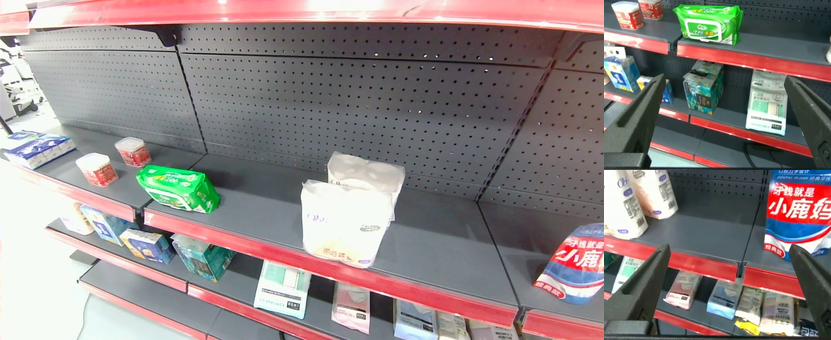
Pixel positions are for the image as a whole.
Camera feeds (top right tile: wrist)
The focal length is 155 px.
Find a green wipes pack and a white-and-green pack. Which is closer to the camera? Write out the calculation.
Green wipes pack: pixel (707, 23), depth ~ 44.4 cm
White-and-green pack: pixel (767, 102), depth ~ 72.1 cm
Compare the depths: 44.4 < 72.1
Answer: green wipes pack
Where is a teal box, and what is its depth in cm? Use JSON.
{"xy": [703, 87], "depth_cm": 65.3}
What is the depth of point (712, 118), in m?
0.750
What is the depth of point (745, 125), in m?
0.720
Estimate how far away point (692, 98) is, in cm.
72.9
